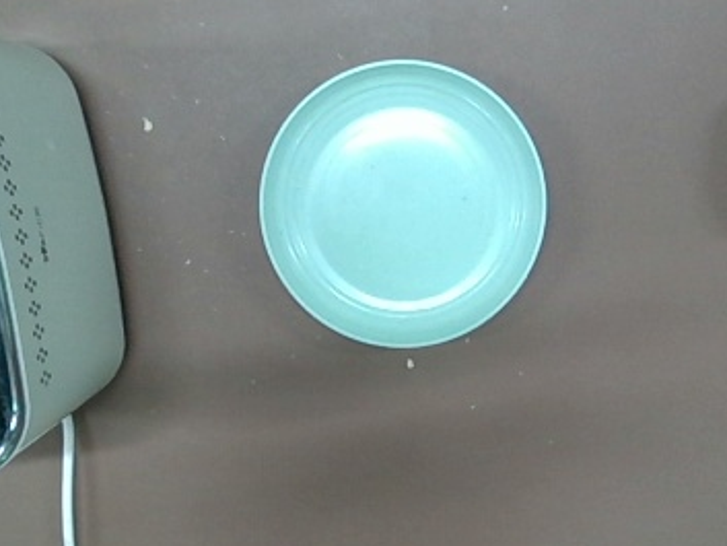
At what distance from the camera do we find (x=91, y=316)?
0.529 metres

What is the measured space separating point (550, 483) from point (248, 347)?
25.3cm

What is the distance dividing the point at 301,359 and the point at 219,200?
0.427ft

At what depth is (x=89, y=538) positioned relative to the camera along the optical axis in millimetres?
625

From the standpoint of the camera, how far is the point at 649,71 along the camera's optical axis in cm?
55.6

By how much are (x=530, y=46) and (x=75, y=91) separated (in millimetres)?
315

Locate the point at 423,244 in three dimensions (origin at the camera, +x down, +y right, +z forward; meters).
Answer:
(-0.020, 0.044, 0.574)

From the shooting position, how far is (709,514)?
602mm

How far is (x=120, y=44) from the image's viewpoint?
22.39 inches

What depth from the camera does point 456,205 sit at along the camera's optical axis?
1.863ft

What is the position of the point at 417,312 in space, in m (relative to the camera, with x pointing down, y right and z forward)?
(0.029, 0.040, 0.577)

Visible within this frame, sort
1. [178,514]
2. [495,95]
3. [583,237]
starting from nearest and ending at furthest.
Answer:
[495,95] < [583,237] < [178,514]

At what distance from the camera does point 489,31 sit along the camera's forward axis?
55.7 cm

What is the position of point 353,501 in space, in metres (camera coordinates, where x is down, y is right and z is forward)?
(0.176, -0.007, 0.612)

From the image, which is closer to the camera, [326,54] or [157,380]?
[326,54]

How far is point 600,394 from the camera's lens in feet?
1.941

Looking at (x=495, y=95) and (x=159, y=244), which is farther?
(x=159, y=244)

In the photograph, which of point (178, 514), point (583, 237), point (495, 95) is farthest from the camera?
point (178, 514)

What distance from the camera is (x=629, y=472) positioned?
1.967 feet

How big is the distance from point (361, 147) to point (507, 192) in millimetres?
108

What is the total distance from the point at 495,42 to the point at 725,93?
0.170m

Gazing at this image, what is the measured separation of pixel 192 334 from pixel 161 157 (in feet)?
0.427
